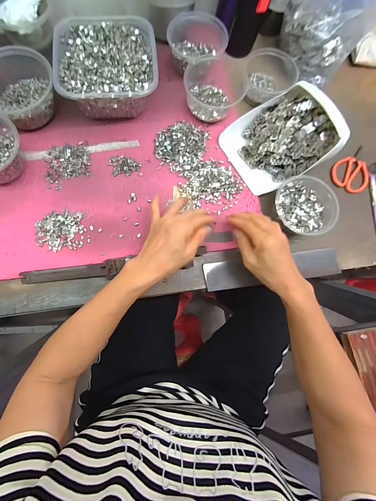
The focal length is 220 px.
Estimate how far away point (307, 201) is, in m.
0.356
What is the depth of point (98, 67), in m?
0.368
